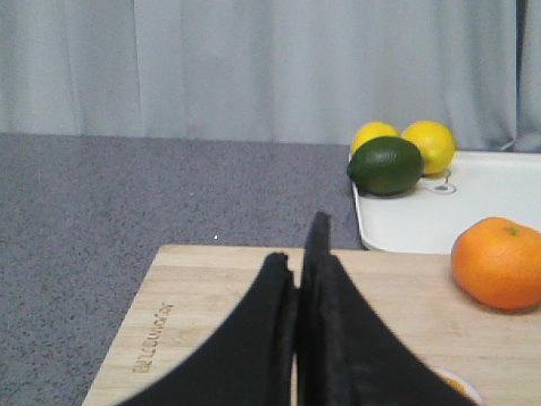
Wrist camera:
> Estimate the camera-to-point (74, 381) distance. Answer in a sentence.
Measured from the camera, point (74, 381) is 380 millimetres away.
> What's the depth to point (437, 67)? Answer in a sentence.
Point (437, 67) appears at a camera distance of 741 millimetres.
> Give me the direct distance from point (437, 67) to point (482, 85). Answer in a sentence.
Between point (437, 67) and point (482, 85), the distance is 71 millimetres.
